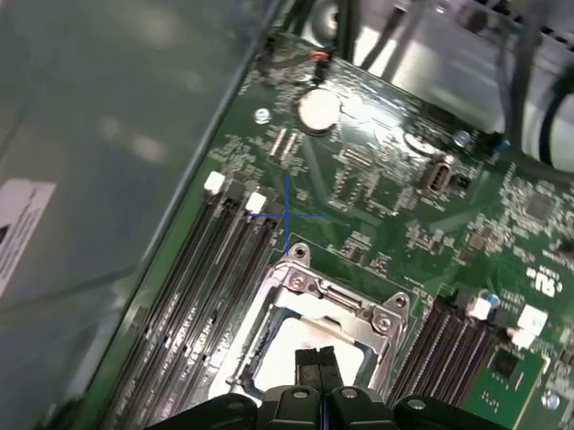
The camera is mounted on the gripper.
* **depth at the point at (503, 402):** 7 in
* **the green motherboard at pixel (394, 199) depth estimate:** 8 in
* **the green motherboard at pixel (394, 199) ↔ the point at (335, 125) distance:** 2 in
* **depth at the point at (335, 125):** 8 in
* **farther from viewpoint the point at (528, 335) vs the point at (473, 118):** The point at (473, 118)
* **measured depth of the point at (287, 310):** 7 in
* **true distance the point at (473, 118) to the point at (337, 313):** 5 in
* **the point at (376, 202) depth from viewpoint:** 8 in
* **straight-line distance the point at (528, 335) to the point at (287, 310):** 4 in
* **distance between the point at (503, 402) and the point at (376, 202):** 4 in
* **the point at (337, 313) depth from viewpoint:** 7 in
